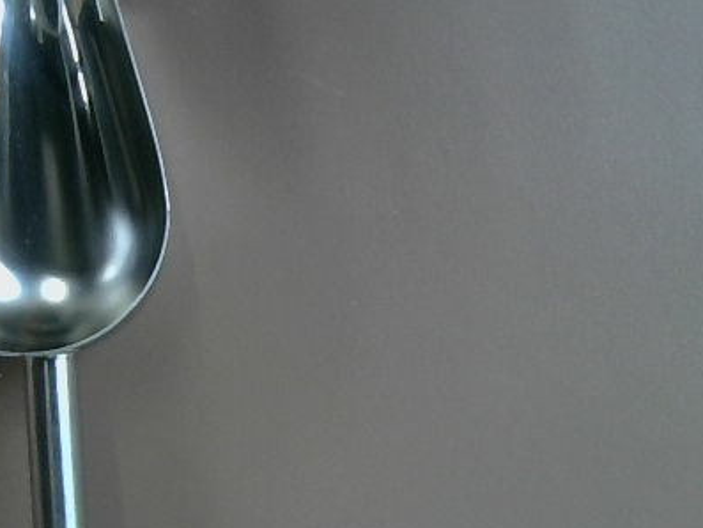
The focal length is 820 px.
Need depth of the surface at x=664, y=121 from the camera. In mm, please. 337 mm.
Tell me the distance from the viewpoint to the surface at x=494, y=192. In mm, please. 333 mm.
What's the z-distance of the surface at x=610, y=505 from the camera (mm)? 339 mm.
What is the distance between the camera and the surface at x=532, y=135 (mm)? 333 mm.
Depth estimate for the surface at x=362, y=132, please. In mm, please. 329 mm.
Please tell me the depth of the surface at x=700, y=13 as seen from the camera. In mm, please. 337 mm.
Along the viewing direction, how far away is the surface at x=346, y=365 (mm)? 331 mm.
